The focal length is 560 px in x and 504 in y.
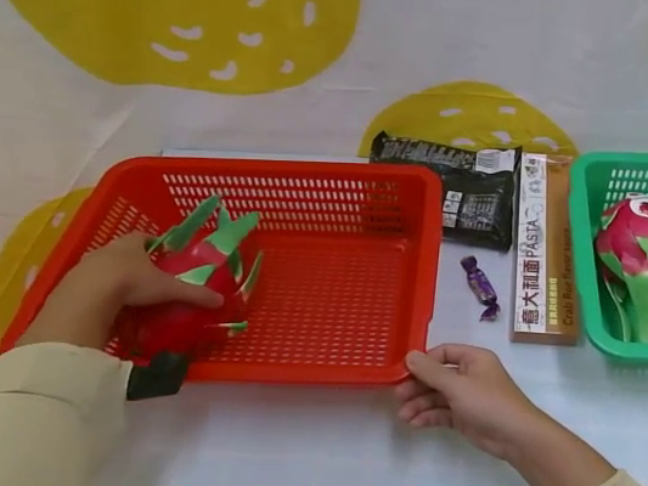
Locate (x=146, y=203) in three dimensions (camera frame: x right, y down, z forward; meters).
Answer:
(-0.182, -0.047, 0.684)

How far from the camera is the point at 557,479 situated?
35.6cm

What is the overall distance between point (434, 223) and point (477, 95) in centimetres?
21.9

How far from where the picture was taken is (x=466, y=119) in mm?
685

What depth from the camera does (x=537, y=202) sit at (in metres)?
0.628

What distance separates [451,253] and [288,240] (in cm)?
19.0

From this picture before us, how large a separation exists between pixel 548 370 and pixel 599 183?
23.6cm

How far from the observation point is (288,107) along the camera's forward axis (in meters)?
0.741

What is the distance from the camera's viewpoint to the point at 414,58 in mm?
636

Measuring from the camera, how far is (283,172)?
64.9cm

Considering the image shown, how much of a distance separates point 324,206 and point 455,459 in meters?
0.326

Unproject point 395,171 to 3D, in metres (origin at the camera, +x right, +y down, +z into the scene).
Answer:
(0.077, -0.087, 0.620)

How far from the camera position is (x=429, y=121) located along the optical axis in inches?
27.64

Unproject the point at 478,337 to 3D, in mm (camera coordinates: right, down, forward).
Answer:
(156, 109, 564)

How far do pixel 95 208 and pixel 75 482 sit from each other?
1.142ft

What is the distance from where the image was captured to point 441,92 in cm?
66.1

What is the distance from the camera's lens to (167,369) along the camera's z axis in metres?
0.465

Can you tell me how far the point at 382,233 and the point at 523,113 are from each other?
0.778ft
